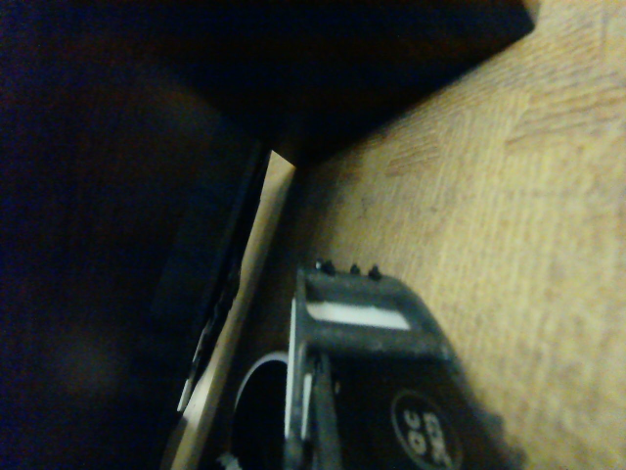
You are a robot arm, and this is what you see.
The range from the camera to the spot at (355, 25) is 112mm.
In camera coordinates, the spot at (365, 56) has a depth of 124mm.
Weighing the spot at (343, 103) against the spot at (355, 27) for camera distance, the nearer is the spot at (355, 27).
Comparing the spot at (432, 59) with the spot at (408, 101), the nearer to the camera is the spot at (432, 59).
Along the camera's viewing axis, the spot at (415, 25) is 101mm out.
